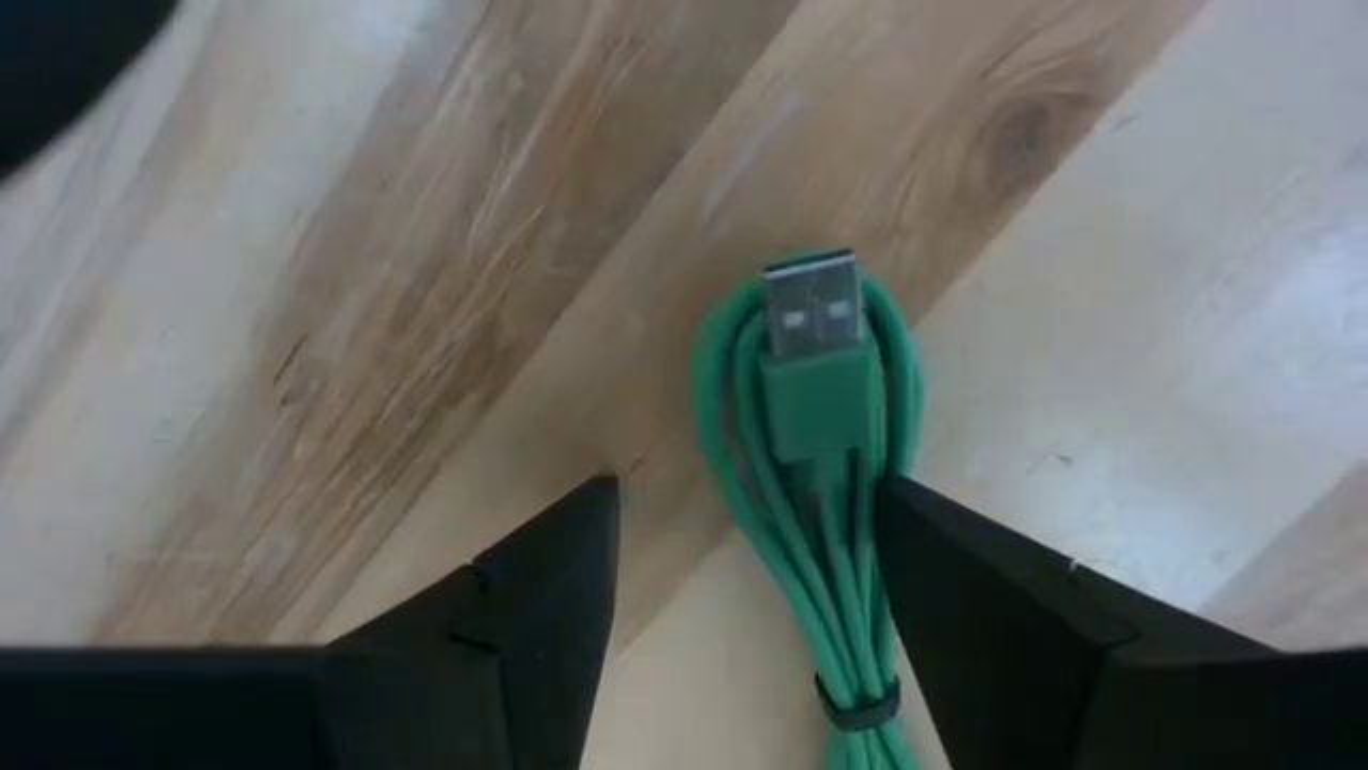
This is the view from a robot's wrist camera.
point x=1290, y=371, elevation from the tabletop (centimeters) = 0.0
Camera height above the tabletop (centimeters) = 9.6
